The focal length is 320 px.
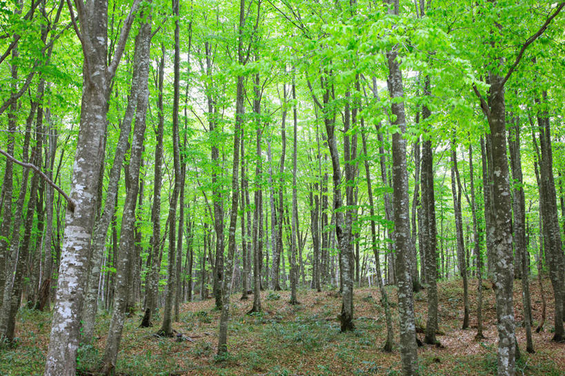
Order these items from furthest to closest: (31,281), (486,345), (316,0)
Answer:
(31,281)
(316,0)
(486,345)

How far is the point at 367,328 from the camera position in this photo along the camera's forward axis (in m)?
12.8

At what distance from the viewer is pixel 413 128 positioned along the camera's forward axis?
6.00 meters

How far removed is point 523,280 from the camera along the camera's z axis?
938cm

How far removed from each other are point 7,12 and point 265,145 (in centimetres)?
1388

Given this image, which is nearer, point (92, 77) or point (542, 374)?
point (92, 77)

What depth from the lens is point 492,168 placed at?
6.79 m

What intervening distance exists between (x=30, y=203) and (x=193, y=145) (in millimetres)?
8845

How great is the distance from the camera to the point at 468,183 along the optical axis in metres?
30.7

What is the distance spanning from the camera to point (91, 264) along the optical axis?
1069cm

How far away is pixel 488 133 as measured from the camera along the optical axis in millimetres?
8008

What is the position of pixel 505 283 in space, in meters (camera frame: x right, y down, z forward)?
(4.53, 1.94, 6.47)

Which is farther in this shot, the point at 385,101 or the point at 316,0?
the point at 316,0

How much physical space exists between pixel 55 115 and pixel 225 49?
973cm

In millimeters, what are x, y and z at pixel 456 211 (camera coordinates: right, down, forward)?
(10979, 1481, 20078)

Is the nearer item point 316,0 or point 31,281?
point 316,0

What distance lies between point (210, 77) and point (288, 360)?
8233mm

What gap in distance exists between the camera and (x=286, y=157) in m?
27.2

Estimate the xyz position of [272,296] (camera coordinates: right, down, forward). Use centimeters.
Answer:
(-61, 636, 1867)

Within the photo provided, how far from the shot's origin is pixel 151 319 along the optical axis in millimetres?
14250

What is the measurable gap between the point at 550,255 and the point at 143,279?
30.7 metres

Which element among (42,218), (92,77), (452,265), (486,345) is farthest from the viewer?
(452,265)

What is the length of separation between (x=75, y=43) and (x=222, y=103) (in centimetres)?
610
